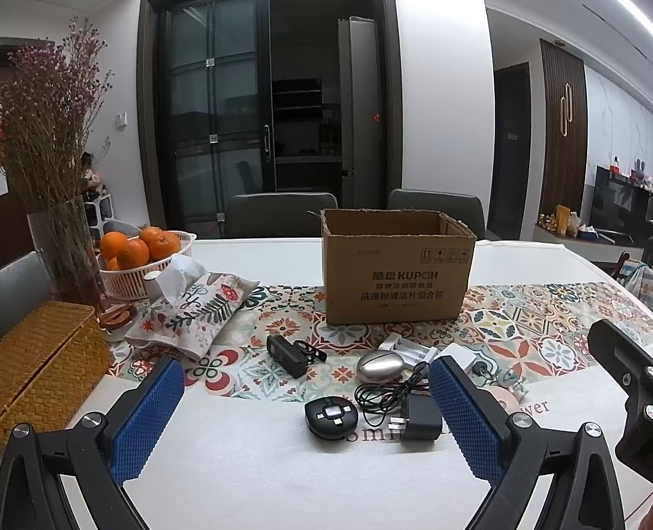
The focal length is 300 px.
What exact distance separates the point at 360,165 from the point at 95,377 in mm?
1744

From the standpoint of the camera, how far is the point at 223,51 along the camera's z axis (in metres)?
1.344

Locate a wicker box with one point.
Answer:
(33, 371)

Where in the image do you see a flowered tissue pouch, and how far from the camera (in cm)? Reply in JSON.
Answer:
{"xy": [194, 320], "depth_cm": 37.8}

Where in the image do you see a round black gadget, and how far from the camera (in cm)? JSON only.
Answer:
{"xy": [332, 417], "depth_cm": 27.2}

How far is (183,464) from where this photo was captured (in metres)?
0.226

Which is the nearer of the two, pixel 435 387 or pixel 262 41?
pixel 435 387

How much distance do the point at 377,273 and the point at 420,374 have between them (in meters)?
0.155

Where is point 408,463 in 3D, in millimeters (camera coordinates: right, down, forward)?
(87, 198, 240)

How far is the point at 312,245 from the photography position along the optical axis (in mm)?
801

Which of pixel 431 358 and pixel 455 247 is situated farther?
pixel 455 247

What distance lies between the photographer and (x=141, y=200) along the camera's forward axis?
1.600 metres

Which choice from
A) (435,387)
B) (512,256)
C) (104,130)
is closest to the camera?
(435,387)

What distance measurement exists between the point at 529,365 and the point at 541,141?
2.889m

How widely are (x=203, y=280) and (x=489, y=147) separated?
1.712 metres

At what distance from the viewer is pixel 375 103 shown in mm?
1587

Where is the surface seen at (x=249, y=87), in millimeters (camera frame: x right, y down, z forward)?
(-428, -1038, 1450)

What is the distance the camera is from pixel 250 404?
313 millimetres

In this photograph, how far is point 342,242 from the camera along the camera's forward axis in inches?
15.73

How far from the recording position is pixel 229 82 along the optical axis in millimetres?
1432
